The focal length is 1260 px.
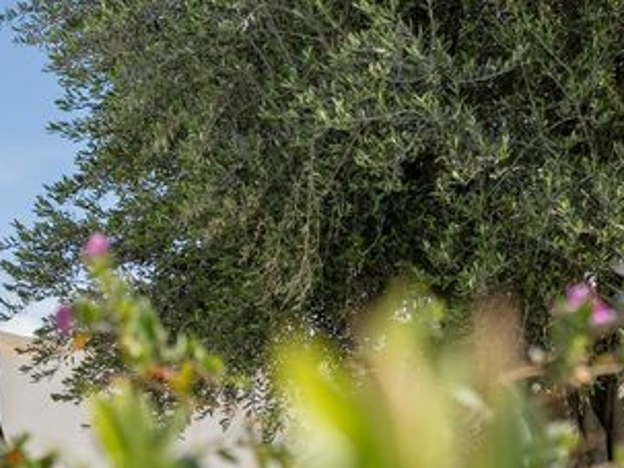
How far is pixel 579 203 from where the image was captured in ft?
32.0

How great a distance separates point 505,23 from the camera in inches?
410

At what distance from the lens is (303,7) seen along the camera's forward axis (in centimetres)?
1057

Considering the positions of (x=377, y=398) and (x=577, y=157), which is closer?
(x=377, y=398)

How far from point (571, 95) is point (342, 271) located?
2.42 m

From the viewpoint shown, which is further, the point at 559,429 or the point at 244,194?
the point at 244,194

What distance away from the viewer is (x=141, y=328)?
2833 mm

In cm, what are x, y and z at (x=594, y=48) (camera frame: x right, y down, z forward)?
(221, -145, 1007)

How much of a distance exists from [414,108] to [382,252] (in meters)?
1.76

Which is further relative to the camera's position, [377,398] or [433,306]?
[433,306]

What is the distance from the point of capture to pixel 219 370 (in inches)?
116

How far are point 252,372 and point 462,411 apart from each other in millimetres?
8475

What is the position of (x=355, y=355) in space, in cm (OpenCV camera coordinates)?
(38, 108, 1112)

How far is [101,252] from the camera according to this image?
9.82 feet

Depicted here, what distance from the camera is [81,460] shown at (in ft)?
7.79

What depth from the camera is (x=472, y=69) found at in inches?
395

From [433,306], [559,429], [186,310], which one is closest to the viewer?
[559,429]

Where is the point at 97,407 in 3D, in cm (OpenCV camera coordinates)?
(-28, 22, 160)

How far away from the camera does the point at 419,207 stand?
35.7 ft

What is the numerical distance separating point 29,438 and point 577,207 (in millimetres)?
7451

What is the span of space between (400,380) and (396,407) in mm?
36

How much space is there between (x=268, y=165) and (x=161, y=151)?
1.24 metres

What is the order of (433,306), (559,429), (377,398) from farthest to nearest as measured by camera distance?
(433,306) > (559,429) > (377,398)
